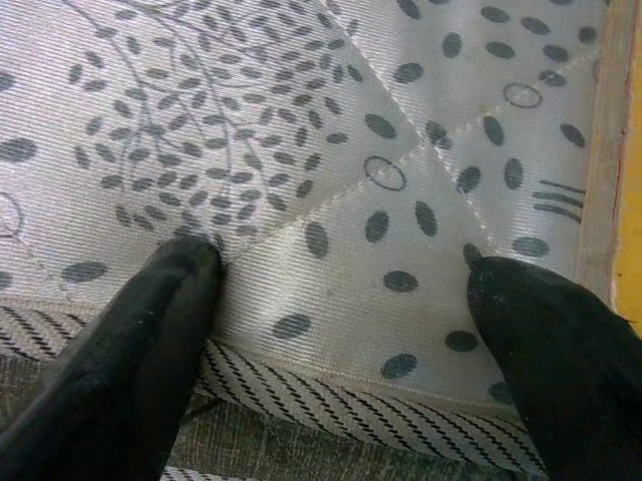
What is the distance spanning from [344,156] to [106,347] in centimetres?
7.1

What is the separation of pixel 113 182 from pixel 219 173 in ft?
0.083

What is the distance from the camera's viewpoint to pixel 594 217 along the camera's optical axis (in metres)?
0.111

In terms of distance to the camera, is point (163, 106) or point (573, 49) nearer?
point (163, 106)

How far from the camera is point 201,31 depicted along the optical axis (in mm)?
112

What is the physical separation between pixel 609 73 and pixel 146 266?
0.142 meters

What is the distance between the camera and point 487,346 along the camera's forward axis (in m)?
0.091

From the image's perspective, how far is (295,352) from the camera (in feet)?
0.309

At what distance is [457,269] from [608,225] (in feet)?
0.141

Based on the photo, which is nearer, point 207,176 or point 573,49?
point 207,176

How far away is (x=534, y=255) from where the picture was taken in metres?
0.108

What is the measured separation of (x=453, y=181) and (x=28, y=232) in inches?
4.14

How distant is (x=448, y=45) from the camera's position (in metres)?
0.121

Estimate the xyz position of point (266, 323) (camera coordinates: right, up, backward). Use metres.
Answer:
(-0.013, -0.019, -0.095)

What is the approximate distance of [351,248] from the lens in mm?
101

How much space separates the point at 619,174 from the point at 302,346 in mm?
97

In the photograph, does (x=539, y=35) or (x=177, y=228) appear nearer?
(x=177, y=228)

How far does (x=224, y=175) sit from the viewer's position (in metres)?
0.103

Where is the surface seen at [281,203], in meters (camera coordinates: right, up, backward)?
(-0.011, 0.009, -0.102)

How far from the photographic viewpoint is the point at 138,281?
0.246 feet

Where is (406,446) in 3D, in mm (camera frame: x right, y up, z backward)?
(19, -47, -92)
